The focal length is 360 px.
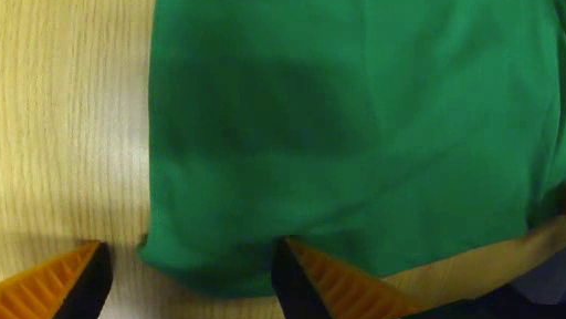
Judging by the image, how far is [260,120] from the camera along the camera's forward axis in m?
0.140

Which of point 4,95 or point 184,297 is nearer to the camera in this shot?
point 4,95

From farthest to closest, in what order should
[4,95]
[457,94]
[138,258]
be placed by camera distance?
[457,94] > [138,258] > [4,95]

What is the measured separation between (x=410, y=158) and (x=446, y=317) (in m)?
0.094

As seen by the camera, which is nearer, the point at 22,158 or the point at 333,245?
the point at 22,158

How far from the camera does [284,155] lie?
0.478ft

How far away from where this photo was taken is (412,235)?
6.88 inches

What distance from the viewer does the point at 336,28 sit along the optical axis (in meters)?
0.145

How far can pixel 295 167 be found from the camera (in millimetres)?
148

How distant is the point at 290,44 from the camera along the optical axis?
0.459 feet

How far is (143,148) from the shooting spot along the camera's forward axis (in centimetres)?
13.4

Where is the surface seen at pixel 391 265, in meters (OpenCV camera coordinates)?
(0.060, 0.064, 0.176)

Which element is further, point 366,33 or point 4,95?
point 366,33

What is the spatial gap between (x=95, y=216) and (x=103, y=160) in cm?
2.9

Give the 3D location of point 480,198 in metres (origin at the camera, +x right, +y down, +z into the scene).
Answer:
(0.117, 0.030, 0.185)

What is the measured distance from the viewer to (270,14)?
13.6 cm

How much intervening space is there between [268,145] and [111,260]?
90 millimetres

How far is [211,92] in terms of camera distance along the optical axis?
13.4 cm

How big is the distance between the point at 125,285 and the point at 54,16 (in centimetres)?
14.0

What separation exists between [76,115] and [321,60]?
0.105 metres

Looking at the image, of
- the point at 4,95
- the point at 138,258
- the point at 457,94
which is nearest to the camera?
the point at 4,95

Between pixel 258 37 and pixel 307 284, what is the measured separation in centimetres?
11.0

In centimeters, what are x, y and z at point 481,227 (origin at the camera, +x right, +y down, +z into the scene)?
(12.4, 5.0, 18.9)
